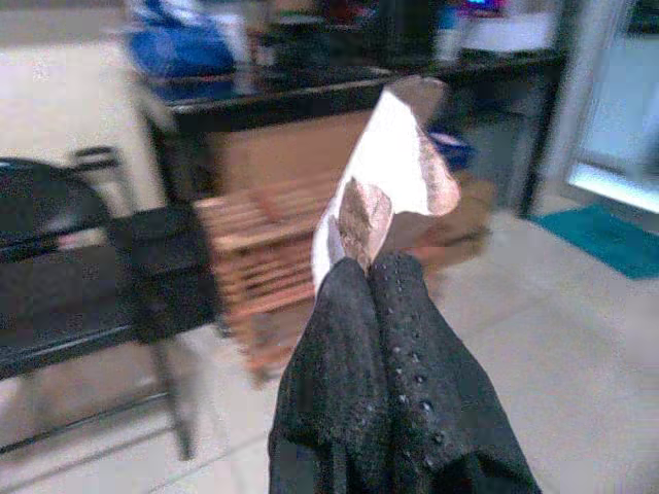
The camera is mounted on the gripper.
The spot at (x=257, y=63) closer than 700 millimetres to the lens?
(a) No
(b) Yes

a

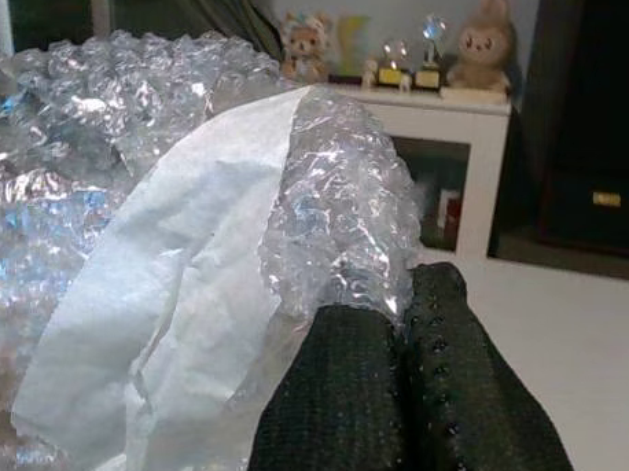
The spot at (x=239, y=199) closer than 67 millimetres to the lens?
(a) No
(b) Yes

a

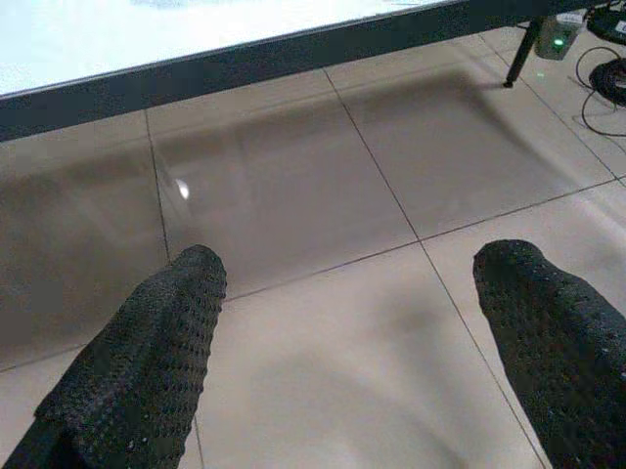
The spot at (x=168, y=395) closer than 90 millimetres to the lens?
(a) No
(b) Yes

b

